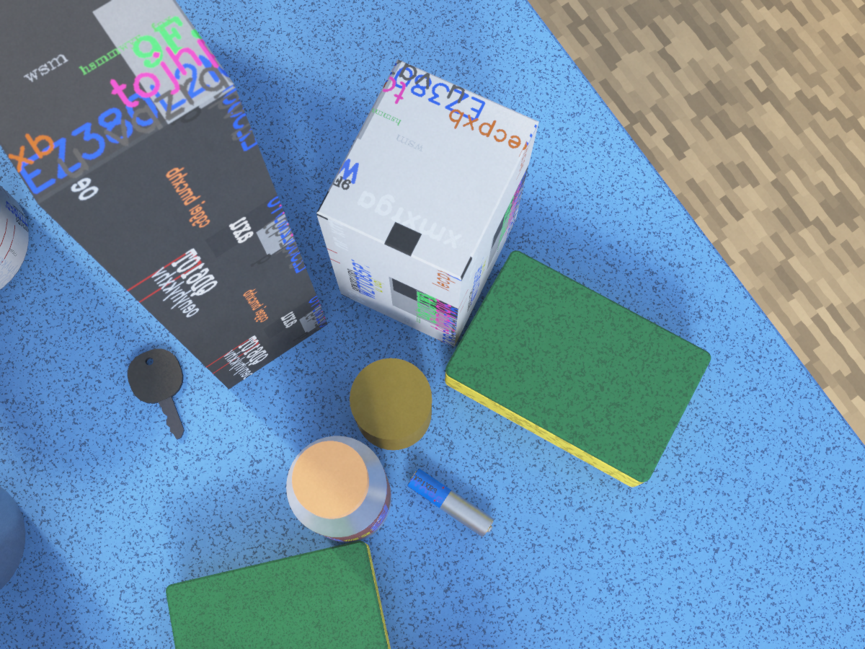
[request] What's the camera's distance to the battery at (450, 502)?
[reply] Approximately 53 centimetres
[request] Camera-to-box at (155, 173) range?
[reply] Approximately 31 centimetres
[request] please estimate depth for the point at (217, 587)
[reply] Approximately 50 centimetres
[request] Let me know the depth of the sponge at (577, 369).
[reply] Approximately 52 centimetres
[request] Which is the more faraway one, the point at (334, 500) or the point at (44, 24)?
[reply] The point at (334, 500)
[request] Give an estimate of the distance between the box at (155, 173) and the battery at (450, 502).
[reply] Approximately 27 centimetres
